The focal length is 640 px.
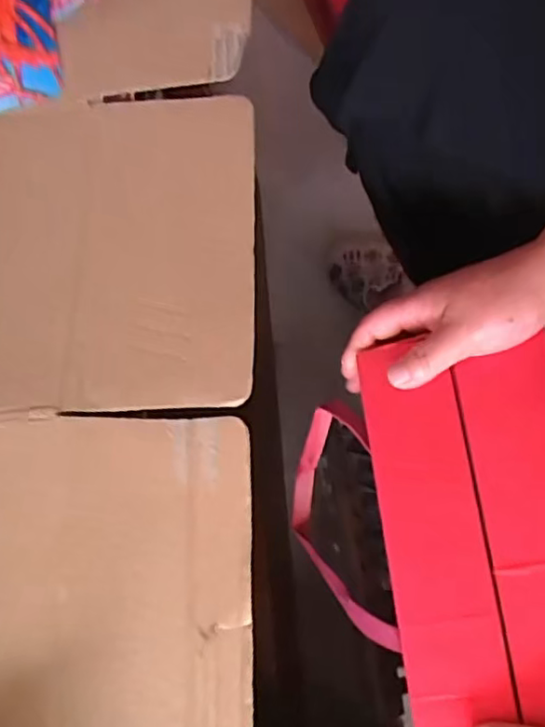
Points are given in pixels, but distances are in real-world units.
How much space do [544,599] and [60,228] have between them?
38.5 centimetres

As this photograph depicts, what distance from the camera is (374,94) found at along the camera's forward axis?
434 mm

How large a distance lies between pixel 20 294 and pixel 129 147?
0.122 m

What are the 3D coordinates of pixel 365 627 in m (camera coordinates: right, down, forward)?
(0.060, 0.168, 0.394)

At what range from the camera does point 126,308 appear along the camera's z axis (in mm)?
418

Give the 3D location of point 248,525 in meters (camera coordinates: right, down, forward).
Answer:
(-0.013, 0.094, 0.370)

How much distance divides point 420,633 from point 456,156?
1.024ft

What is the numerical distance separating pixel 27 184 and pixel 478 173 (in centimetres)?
30.7

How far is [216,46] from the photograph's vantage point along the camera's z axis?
1.511ft

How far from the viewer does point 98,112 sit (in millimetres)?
465

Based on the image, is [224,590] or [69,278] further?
[69,278]

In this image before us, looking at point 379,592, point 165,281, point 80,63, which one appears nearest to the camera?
point 165,281

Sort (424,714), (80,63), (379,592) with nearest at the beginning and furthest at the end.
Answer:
(424,714)
(80,63)
(379,592)

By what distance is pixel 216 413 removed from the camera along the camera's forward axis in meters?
0.391

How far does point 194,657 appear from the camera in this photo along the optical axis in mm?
361

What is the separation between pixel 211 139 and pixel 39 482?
0.799ft

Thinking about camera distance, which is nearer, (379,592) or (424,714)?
(424,714)

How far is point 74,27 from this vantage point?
477 mm

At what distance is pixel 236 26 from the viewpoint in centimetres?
46.3

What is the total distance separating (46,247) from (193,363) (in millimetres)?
134

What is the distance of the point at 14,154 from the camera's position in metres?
0.473

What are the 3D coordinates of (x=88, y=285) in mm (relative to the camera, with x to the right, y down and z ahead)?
(-115, -49, 427)
